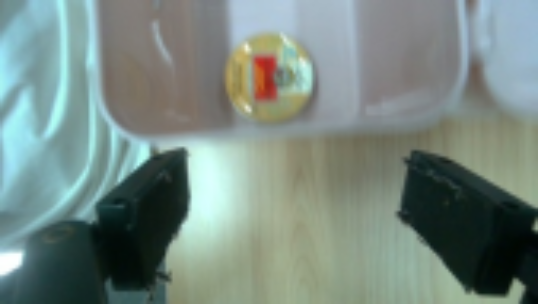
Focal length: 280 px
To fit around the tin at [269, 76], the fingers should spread 7.3 centimeters.
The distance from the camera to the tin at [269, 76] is 22.8 centimeters.
